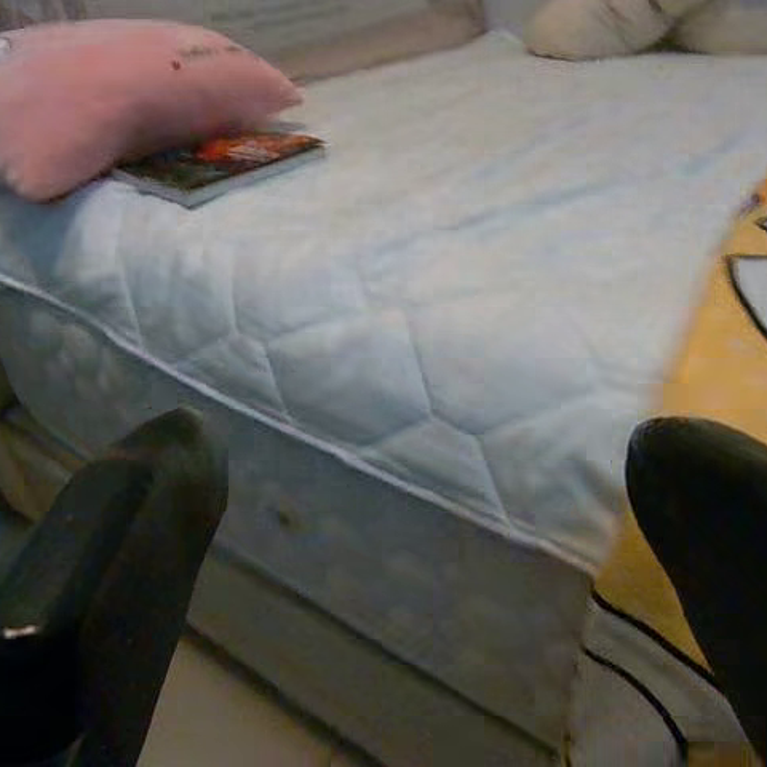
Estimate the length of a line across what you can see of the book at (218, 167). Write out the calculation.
Actual span ~ 19.9 cm
Edges: (139, 189), (321, 141)
Span in the image = sqrt((321 - 139)**2 + (189 - 141)**2) = 188 px
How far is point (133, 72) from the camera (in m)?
0.652
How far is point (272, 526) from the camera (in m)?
0.493
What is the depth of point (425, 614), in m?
0.416
